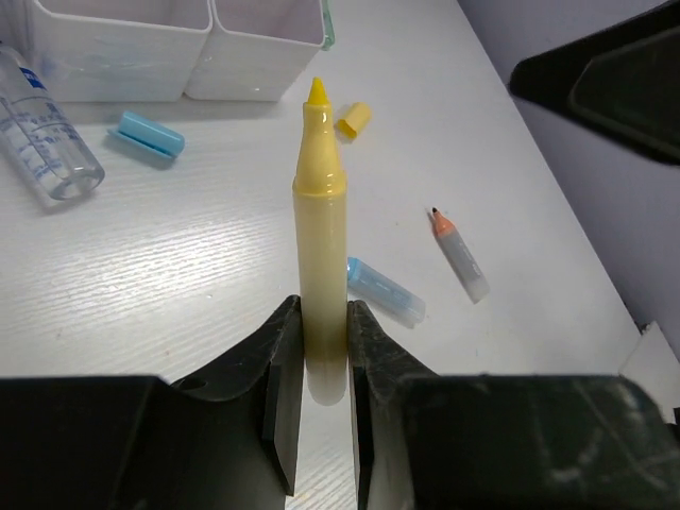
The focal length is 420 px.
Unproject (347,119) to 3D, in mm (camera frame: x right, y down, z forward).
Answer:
(5, -132, 387)

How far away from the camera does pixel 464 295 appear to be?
0.413 meters

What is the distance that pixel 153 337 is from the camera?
0.786 ft

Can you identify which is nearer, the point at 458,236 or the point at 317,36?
the point at 317,36

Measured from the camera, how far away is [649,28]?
6.13 inches

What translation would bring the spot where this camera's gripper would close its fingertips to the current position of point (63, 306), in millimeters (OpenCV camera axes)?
(-144, 8, 71)

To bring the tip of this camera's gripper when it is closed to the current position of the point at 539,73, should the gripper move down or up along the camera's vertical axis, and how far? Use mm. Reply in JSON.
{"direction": "up", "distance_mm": 93}

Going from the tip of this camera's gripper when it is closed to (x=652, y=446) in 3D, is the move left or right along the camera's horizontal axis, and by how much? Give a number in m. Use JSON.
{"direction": "right", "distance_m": 0.030}

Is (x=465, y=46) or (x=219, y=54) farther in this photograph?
(x=465, y=46)

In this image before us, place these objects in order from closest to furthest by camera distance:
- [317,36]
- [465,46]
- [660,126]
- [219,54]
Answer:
[660,126]
[219,54]
[317,36]
[465,46]

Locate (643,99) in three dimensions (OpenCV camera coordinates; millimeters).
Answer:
(85, -45, 116)

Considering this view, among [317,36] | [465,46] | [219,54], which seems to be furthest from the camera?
[465,46]

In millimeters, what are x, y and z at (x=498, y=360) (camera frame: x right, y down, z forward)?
(153, 98, 407)

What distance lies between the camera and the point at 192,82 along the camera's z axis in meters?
0.292

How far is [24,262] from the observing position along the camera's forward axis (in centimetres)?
21.7

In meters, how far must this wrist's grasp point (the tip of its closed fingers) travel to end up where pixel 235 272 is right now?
0.150

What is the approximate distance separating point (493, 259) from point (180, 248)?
1.102 ft

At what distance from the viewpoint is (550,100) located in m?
0.173

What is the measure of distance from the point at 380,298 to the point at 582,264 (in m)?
0.400

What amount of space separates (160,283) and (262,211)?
0.094 m

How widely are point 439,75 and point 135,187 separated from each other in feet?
1.415

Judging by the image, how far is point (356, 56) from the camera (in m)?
0.453

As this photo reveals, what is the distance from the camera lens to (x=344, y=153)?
388mm

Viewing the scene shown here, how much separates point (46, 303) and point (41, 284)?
11 mm

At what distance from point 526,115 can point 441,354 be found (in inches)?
20.42

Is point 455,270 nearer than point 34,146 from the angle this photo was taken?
No

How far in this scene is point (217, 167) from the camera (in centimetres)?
30.5
